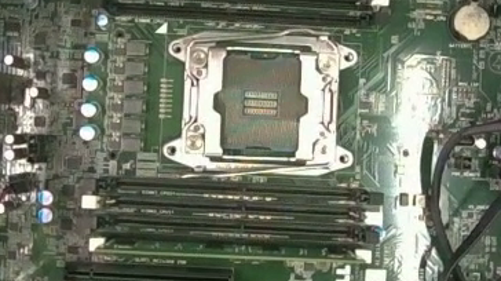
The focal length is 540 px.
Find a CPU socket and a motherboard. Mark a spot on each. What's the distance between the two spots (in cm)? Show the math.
CPU socket: at (260, 92), depth ≈ 29.8 cm
Motherboard: at (205, 112), depth ≈ 29.6 cm
Gap across the image ≈ 3.2 cm
Depth gap = 29.8 − 29.6 = 0.2 cm
Distance = √(gap across the image² + depth gap²) = √(3.2² + 0.2²) = 3.2 cm
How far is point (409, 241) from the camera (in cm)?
30.0
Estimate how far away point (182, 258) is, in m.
0.299
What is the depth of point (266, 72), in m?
0.298
